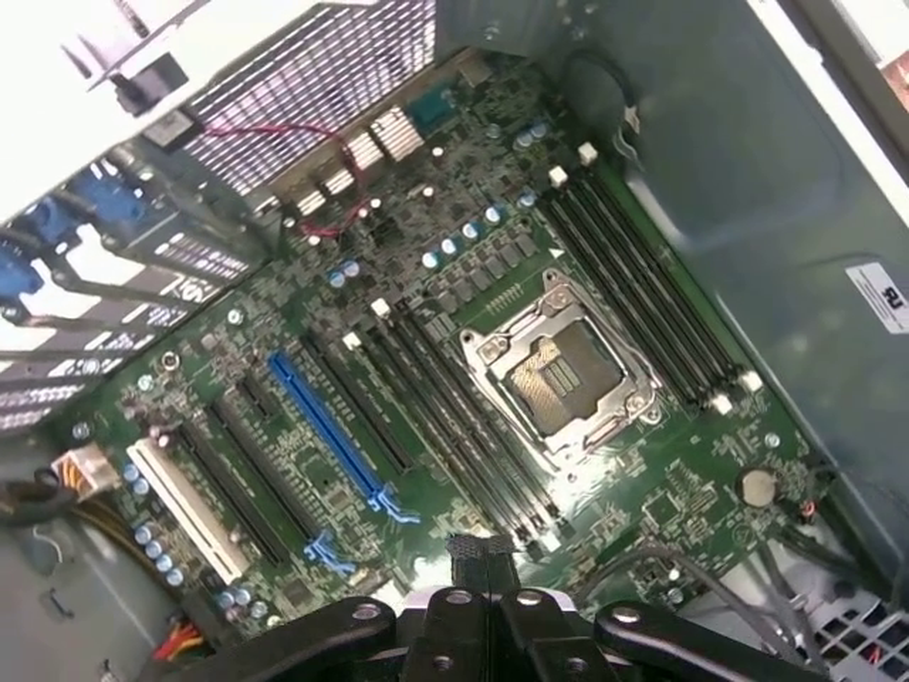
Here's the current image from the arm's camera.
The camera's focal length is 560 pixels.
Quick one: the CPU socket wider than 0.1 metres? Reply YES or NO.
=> NO
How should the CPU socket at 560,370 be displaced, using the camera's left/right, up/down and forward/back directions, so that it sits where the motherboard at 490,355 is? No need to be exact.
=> left by 0.04 metres, then up by 0.01 metres, then back by 0.01 metres
